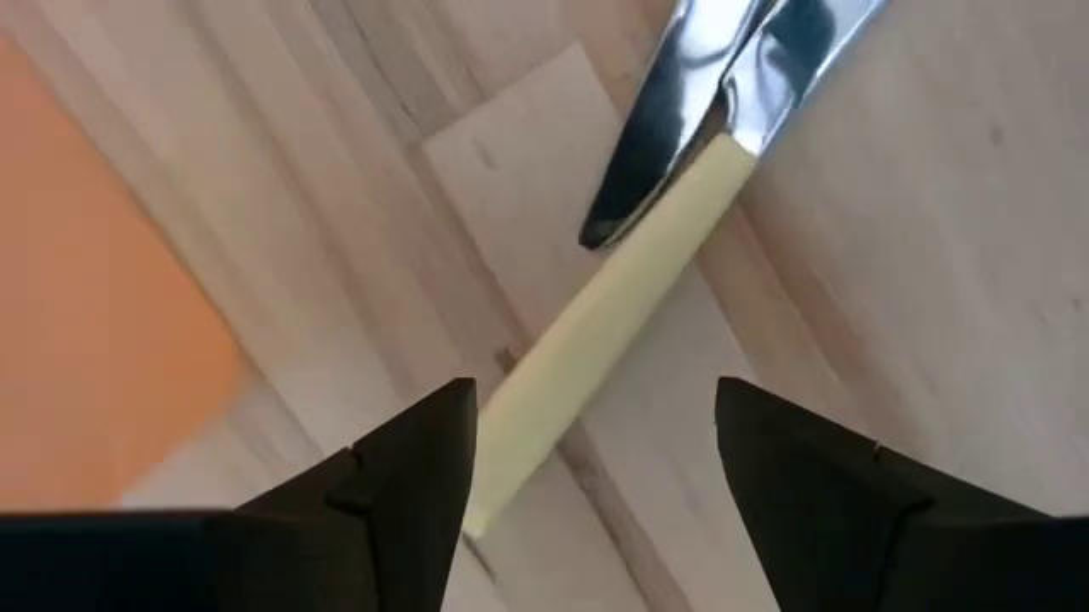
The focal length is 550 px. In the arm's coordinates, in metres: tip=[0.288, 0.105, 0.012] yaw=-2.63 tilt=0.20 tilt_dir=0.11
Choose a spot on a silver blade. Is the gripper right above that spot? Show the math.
Silver blade: pixel (678, 65)
Spot straight below the gripper: (608, 370)
Offset right in the image ≈ 0.012 m
Offset up in the image ≈ 0.067 m
Image right, in the arm's axes = (cos(yaw), sin(yaw)) = (cos(-2.63), sin(-2.63)) = (-0.872, -0.490)
Image up, in the arm's axes = (-sin(yaw), cos(yaw)) = (0.490, -0.872)
Move = offset right * image right + offset up * image up = 0.012 * (-0.872, -0.490) + 0.067 * (0.490, -0.872) = (0.022, -0.064) m
Target = tip + move = (0.288, 0.105) + (0.022, -0.064) = (0.310, 0.041) m
Distance to move = sqrt(0.022^2 + (-0.064)^2) = 0.068 m
Lined up (within 0.02 m)? 0.068 >= 0.02, so no
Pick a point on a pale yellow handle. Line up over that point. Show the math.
Pale yellow handle: pixel (541, 396)
Spot straight below the gripper: (608, 370)
Offset right in the image ≈ -0.015 m
Offset up in the image ≈ -0.006 m
Image right, in the arm's axes = (cos(yaw), sin(yaw)) = (cos(-2.63), sin(-2.63)) = (-0.872, -0.490)
Image up, in the arm's axes = (-sin(yaw), cos(yaw)) = (0.490, -0.872)
Move = offset right * image right + offset up * image up = -0.015 * (-0.872, -0.490) + (-0.006) * (0.490, -0.872) = (0.010, 0.013) m
Target = tip + move = (0.288, 0.105) + (0.010, 0.013) = (0.298, 0.118) m
Distance to move = sqrt(0.010^2 + 0.013^2) = 0.016 m
Lined up to begin with (within 0.02 m)? 0.016 < 0.02, so yes
